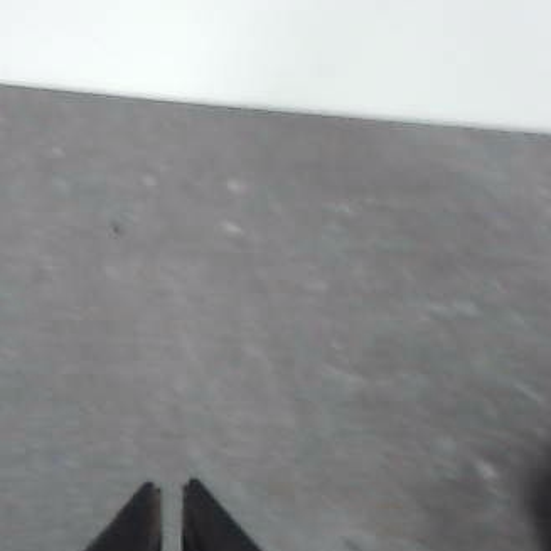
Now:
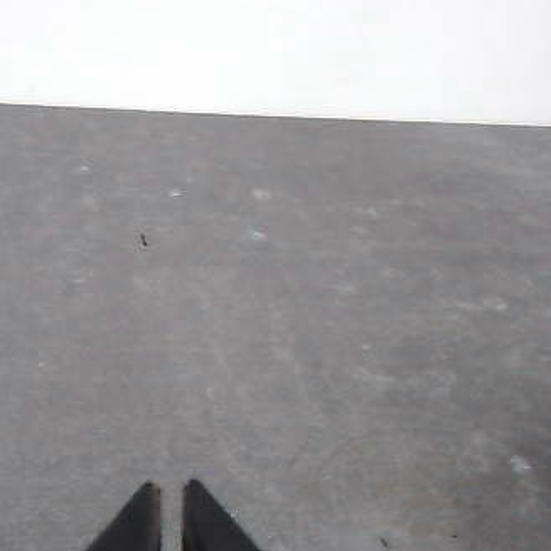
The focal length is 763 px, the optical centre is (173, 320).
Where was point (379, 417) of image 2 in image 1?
[350, 417]
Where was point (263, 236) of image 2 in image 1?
[237, 229]
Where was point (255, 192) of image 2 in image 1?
[230, 185]
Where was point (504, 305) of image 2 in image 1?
[474, 309]
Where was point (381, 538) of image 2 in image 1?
[348, 541]
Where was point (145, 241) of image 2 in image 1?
[118, 230]
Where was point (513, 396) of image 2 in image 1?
[480, 401]
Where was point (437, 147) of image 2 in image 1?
[412, 147]
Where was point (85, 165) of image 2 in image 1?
[59, 149]
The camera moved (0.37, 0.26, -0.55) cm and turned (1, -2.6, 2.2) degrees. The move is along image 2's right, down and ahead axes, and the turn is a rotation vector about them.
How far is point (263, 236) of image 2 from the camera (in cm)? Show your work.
In image 1: (237, 229)
Lens distortion: small
Corrected for the turn = (237, 229) rotated by (-1, 2.6, -2.2) degrees = (269, 239)
Parallax in x = 269 - 263 = 6 px, too small to triangulate
Estimated depth ≈ 50.2 cm
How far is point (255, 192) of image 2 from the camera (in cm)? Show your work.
In image 1: (230, 185)
Lens distortion: small
Corrected for the turn = (230, 185) rotated by (-1, 2.6, -2.2) degrees = (260, 195)
Parallax in x = 260 - 255 = 5 px, too small to triangulate
Estimated depth ≈ 56.7 cm
